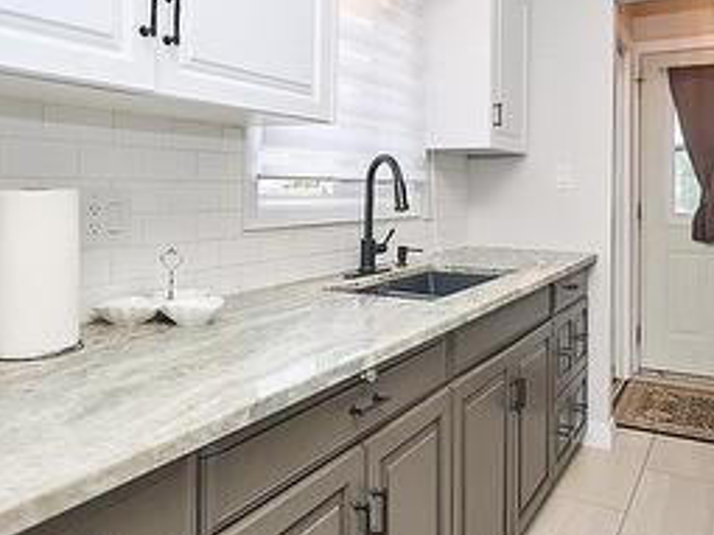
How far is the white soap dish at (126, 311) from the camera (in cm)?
131.4
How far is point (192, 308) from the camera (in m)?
1.314
